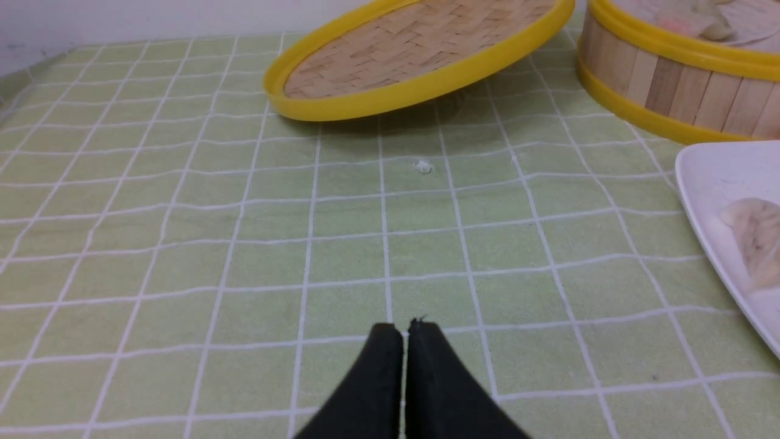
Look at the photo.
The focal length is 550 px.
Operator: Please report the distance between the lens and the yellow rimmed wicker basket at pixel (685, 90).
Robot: About 378 millimeters
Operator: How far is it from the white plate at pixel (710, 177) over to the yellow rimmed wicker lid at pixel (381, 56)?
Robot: About 292 millimeters
